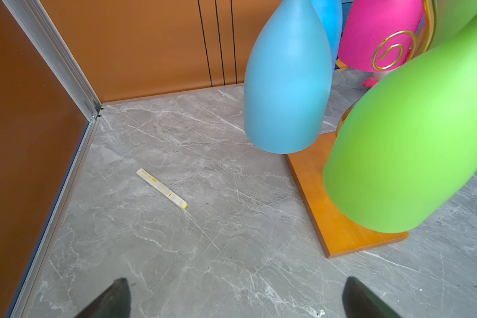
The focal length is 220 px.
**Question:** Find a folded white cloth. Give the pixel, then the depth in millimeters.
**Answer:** not visible

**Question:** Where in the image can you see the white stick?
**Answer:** [161, 189]

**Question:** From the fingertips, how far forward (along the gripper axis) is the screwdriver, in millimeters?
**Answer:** not in this picture

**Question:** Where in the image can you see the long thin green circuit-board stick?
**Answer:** can't see any long thin green circuit-board stick

